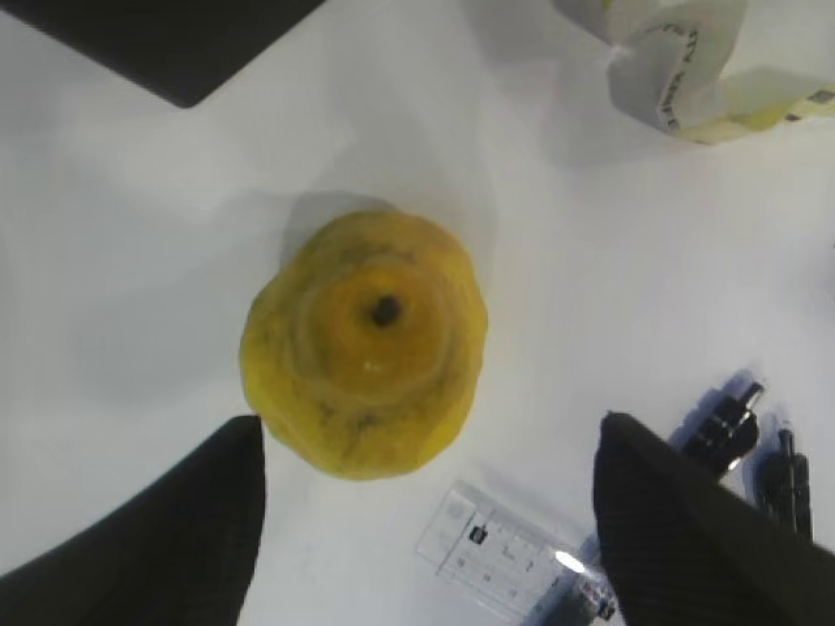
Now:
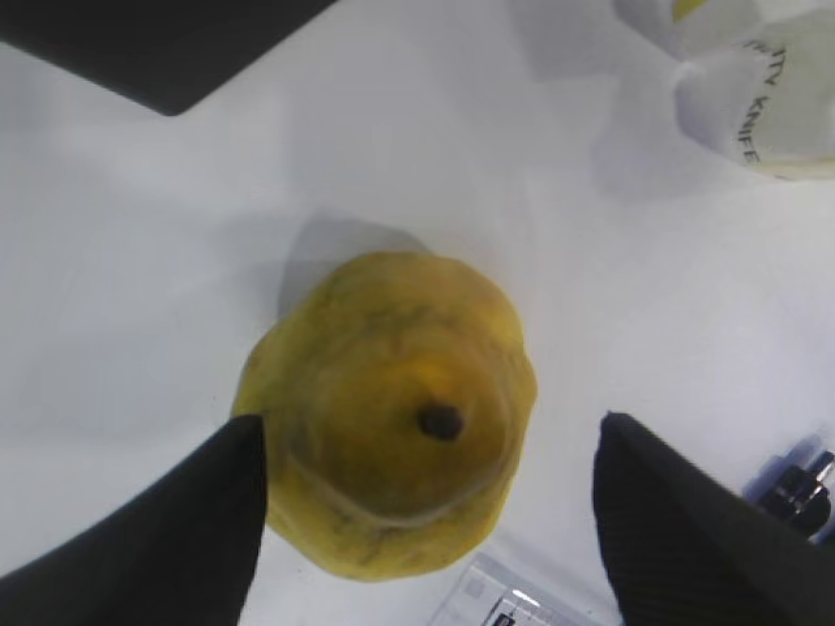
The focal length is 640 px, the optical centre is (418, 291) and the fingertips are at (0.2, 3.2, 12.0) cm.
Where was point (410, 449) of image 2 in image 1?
[366, 334]
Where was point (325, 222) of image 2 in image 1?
[315, 194]
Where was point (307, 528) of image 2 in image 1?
[301, 428]
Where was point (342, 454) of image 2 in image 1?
[319, 344]
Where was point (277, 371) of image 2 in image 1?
[275, 303]
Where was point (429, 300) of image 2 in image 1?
[391, 242]
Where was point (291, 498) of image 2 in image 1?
[288, 401]
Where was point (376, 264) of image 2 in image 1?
[352, 219]
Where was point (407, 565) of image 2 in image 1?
[383, 456]
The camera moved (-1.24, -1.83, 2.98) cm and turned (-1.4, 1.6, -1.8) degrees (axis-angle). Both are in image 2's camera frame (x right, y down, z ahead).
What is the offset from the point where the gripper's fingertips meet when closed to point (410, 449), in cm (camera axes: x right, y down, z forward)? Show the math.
In image 1: (366, 334)
Lens distortion: small
Without the rotation = (366, 334) rotated by (1.4, -1.6, 1.8) degrees = (347, 316)
Disparity in y = 316 - 449 = -133 px
Pixels from centre = 316 - 291 = 25 px
Depth = (focal length * move down - pixels from centre * move ahead) / disparity = (640 * (-1.83) - 25 * 2.98) / (-133) = (-1171.2 - 74.5) / (-133) = -1245.7 / (-133) = 9.4 cm
Right of the camera = (x - centre x) * depth / focal length = (410 - 418) * 9.4 / 640 = -0.1 cm
Down from the camera = (y - centre y) * depth / focal length = (449 - 291) * 9.4 / 640 = 2.3 cm
Offset = (right, down, depth) - fingertips = (-0.1, 2.3, 9.4) - (0.2, 3.2, 12.0) = (-0.3, -0.9, -2.6) cm
If I closed now, would that point be between the fingertips? no
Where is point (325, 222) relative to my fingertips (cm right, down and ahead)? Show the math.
In image 1: (315, 194)
Lens distortion: small
Without the rotation = (315, 194) rotated by (1.4, -1.6, 1.8) degrees = (299, 174)
Disparity in y = 174 - 222 = -48 px
Pixels from centre = 174 - 291 = -117 px
Depth = (focal length * move down - pixels from centre * move ahead) / disparity = (640 * (-1.83) - (-117) * 2.98) / (-48) = (-1171.2 - (-348.66)) / (-48) = -822.54 / (-48) = 17.1 cm
Right of the camera = (x - centre x) * depth / focal length = (325 - 418) * 17.1 / 640 = -2.5 cm
Down from the camera = (y - centre y) * depth / focal length = (222 - 291) * 17.1 / 640 = -1.8 cm
Offset = (right, down, depth) - fingertips = (-2.5, -1.8, 17.1) - (0.2, 3.2, 12.0) = (-2.7, -5.0, 5.1) cm
If I closed now, would that point be between the fingertips? no
